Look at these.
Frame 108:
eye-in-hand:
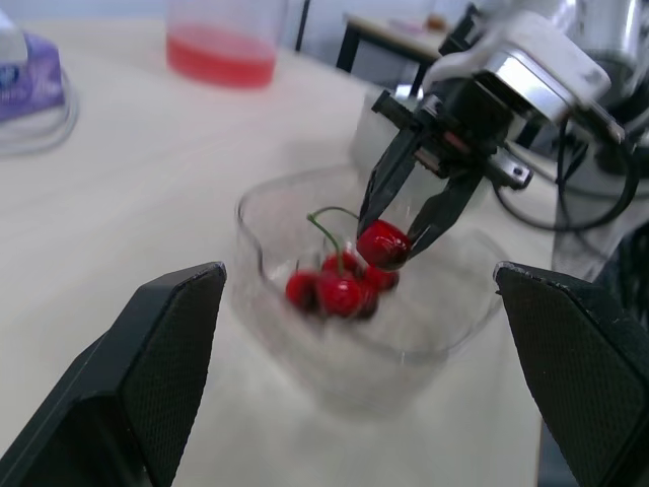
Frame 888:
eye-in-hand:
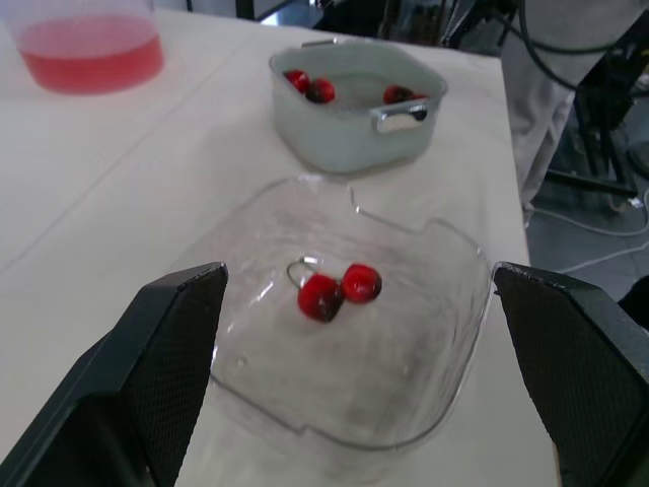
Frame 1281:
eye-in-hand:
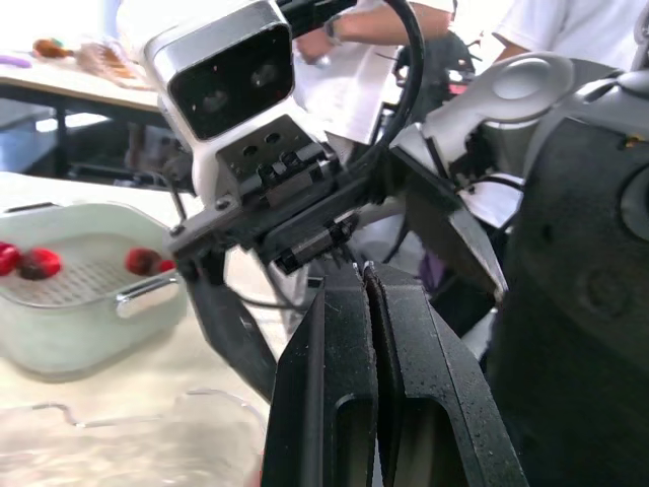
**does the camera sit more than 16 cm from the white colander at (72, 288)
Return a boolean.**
True

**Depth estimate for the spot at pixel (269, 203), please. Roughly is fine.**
Roughly 15 cm

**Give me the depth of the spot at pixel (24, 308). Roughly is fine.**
Roughly 26 cm

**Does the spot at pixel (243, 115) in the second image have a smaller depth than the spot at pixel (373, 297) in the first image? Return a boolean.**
False

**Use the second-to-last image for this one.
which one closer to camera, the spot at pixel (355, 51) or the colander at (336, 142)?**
The colander at (336, 142)

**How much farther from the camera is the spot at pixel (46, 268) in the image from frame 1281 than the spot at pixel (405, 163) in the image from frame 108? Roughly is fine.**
11 cm

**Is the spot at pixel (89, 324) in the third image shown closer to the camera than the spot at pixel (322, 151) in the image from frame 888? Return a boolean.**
True

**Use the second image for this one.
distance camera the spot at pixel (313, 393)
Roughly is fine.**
Roughly 24 cm

